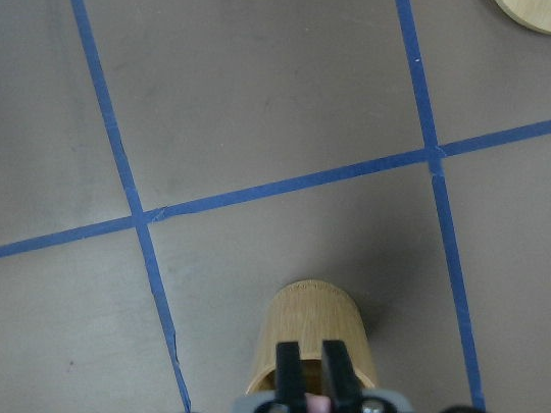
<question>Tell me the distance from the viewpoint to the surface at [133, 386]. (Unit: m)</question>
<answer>~0.413 m</answer>
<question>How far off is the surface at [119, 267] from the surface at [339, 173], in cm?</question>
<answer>~19.7 cm</answer>
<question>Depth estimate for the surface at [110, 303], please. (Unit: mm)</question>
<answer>~401 mm</answer>
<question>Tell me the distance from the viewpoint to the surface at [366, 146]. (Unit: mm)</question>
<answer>~362 mm</answer>
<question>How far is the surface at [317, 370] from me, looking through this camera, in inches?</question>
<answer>~14.2 in</answer>
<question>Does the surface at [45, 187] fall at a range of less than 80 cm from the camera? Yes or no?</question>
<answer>yes</answer>
